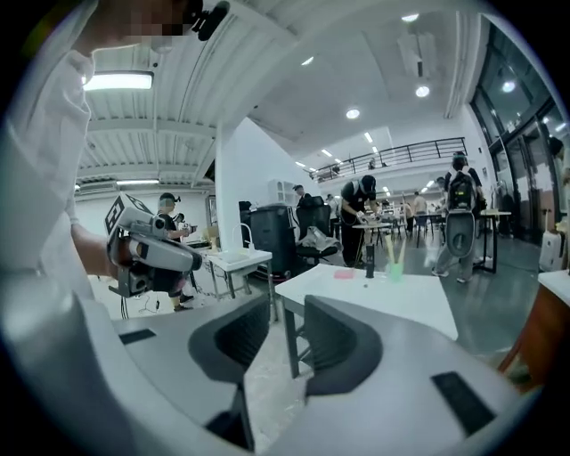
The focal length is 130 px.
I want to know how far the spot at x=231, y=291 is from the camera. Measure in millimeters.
1034 mm

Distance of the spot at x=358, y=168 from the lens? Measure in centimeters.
595.2 cm

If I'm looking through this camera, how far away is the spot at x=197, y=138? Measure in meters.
2.072 m

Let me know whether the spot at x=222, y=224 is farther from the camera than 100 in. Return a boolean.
false

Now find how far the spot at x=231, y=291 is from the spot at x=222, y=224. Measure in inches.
38.8 in

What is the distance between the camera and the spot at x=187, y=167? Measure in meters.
2.986 m

